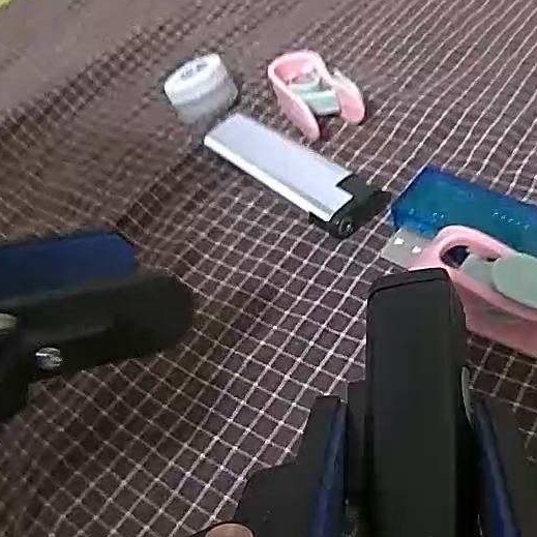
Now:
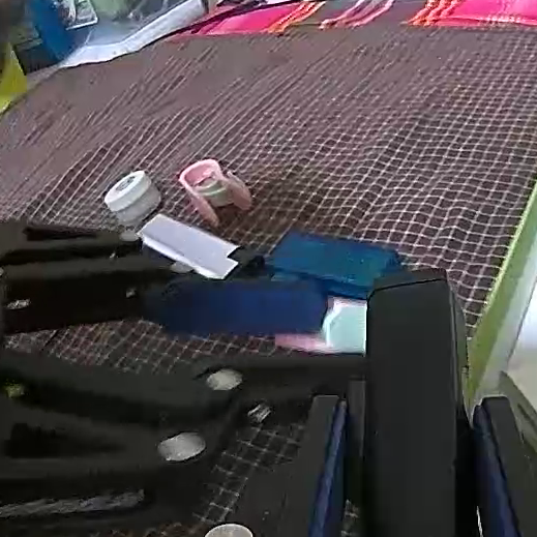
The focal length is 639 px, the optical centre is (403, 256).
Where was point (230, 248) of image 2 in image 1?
[337, 174]
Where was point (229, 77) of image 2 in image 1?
out of view
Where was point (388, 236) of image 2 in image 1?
out of view
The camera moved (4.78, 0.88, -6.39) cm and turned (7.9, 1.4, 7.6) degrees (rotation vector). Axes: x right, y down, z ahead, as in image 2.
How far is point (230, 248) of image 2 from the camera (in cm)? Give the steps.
Match in image 1: (337, 174)
Lens distortion: too large to triangulate
Depth: about 27.0 cm
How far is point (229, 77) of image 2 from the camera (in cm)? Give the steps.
Match in image 1: out of view, so can't triangulate
Depth: about 44.7 cm
